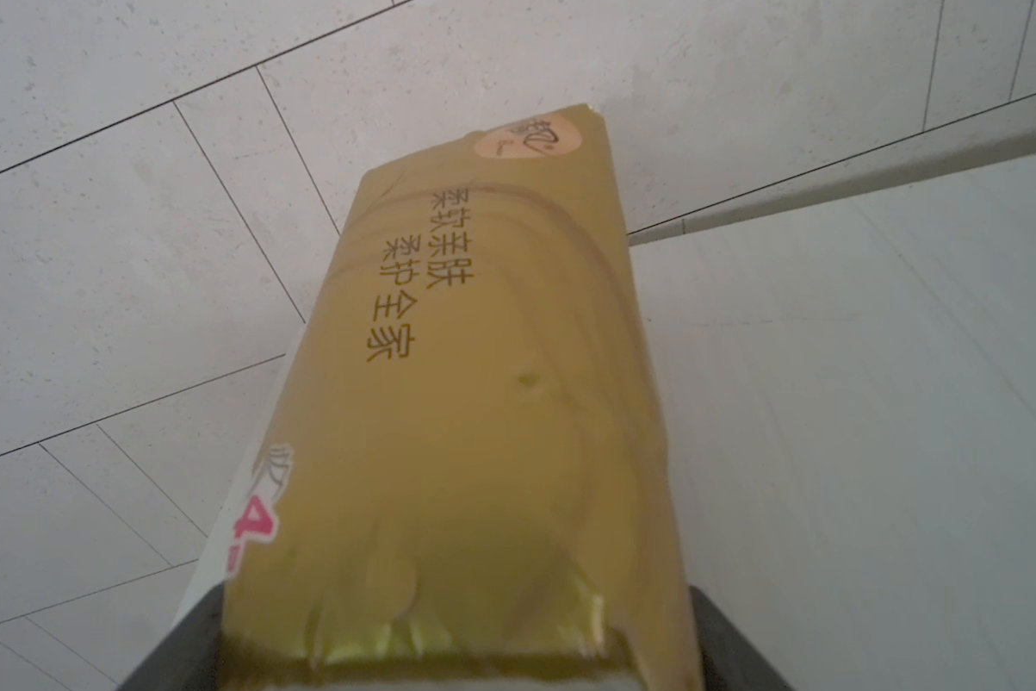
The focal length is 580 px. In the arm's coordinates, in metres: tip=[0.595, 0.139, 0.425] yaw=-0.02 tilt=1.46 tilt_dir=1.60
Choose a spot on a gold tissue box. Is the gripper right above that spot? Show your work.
Gold tissue box: pixel (491, 413)
Spot straight below the gripper: (454, 609)
Gap right in the image: about 0.016 m
Gap up in the image: about 0.014 m
Image right, in the arm's axes = (cos(yaw), sin(yaw)) = (cos(-0.02), sin(-0.02)) = (1.000, -0.020)
Image up, in the arm's axes = (-sin(yaw), cos(yaw)) = (0.020, 1.000)
Move = gap right * image right + gap up * image up = 0.016 * (1.000, -0.020) + 0.014 * (0.020, 1.000) = (0.016, 0.014) m
Target = tip + move = (0.595, 0.139) + (0.016, 0.014) = (0.611, 0.153) m
Length of the move = sqrt(0.016^2 + 0.014^2) = 0.021 m
Lined up (within 0.02 m)? 0.021 >= 0.02, so no
